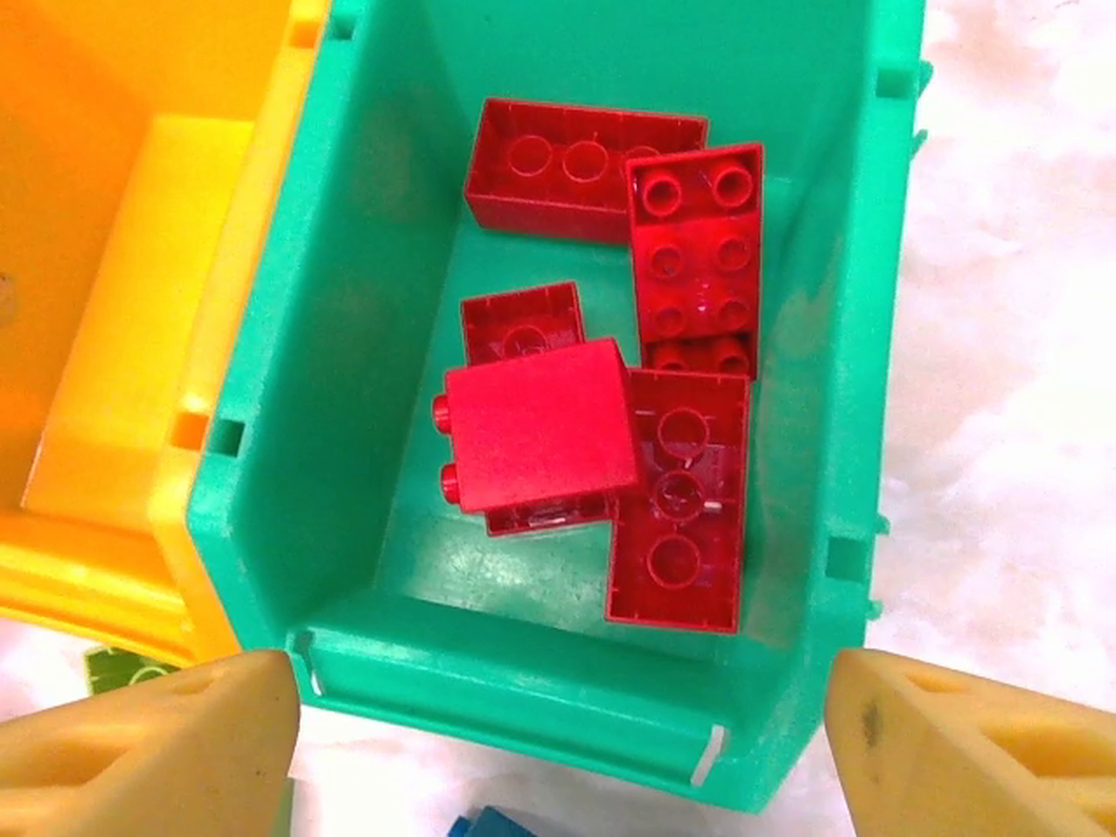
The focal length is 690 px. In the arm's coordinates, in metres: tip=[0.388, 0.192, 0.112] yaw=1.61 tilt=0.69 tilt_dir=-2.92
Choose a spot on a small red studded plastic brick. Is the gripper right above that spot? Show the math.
Small red studded plastic brick: at (548, 161)
Spot straight below the gripper: (610, 637)
Gap right in the picture ≈ -0.013 m
Gap up in the picture ≈ 0.129 m
Picture right, in the arm's axes = (cos(yaw), sin(yaw)) = (cos(1.61), sin(1.61)) = (-0.039, 0.999)
Picture up, in the arm's axes = (-sin(yaw), cos(yaw)) = (-0.999, -0.039)
Move = gap right · picture right + gap up · picture up = -0.013 · (-0.039, 0.999) + 0.129 · (-0.999, -0.039) = (-0.128, -0.018) m
New position = tip + move = (0.388, 0.192) + (-0.128, -0.018) = (0.260, 0.174) m
Length of the move = √((-0.128)² + (-0.018)²) = 0.129 m
Lined up (within 0.02 m)? 0.129 ≥ 0.02, so no
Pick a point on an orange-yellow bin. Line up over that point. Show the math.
Orange-yellow bin: at (149, 114)
Spot straight below the gripper: (610, 637)
Gap right in the picture ≈ -0.155 m
Gap up in the picture ≈ 0.172 m
Picture right, in the arm's axes = (cos(yaw), sin(yaw)) = (cos(1.61), sin(1.61)) = (-0.039, 0.999)
Picture up, in the arm's axes = (-sin(yaw), cos(yaw)) = (-0.999, -0.039)
Move = gap right · picture right + gap up · picture up = -0.155 · (-0.039, 0.999) + 0.172 · (-0.999, -0.039) = (-0.166, -0.162) m
New position = tip + move = (0.388, 0.192) + (-0.166, -0.162) = (0.222, 0.030) m
Length of the move = √((-0.166)² + (-0.162)²) = 0.232 m
Lined up before moving (within 0.02 m)? 0.232 ≥ 0.02, so no
